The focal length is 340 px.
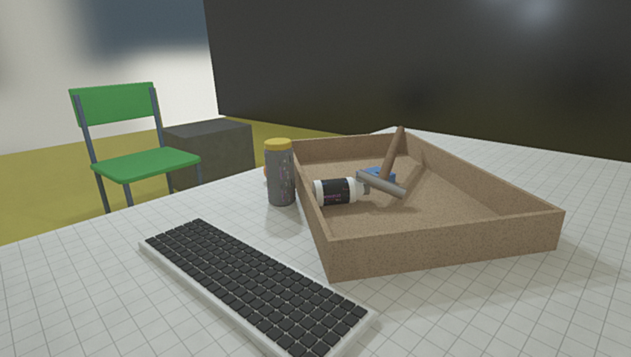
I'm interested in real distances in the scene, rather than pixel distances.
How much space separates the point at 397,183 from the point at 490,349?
518 millimetres

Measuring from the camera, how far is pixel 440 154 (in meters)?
0.90

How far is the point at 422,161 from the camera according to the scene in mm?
1004

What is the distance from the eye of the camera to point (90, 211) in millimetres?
2324

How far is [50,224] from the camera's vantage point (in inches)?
85.26

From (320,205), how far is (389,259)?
10.09 inches

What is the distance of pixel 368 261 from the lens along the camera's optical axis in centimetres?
51.5

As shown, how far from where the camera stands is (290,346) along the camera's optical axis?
0.39 m

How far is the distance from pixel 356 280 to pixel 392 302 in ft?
0.22

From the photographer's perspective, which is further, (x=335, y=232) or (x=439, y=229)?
(x=335, y=232)

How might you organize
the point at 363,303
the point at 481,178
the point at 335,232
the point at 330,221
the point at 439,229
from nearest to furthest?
the point at 363,303
the point at 439,229
the point at 335,232
the point at 330,221
the point at 481,178

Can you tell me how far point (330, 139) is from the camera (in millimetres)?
1056

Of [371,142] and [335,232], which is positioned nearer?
[335,232]

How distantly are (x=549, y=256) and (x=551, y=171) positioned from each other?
1.564 feet

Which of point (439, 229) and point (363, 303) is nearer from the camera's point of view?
point (363, 303)

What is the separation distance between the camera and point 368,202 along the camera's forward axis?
0.78 meters

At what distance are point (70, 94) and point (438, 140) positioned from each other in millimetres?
1748

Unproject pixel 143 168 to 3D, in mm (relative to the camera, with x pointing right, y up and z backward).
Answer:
(-869, 51, -1705)

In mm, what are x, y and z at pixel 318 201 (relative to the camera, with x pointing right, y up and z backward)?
(7, -49, -734)

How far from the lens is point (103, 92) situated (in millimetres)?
1779

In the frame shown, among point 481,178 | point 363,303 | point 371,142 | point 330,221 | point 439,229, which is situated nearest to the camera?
point 363,303

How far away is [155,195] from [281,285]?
2371 millimetres

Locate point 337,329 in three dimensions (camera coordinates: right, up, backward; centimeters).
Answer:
(2.7, -18.4, -41.0)
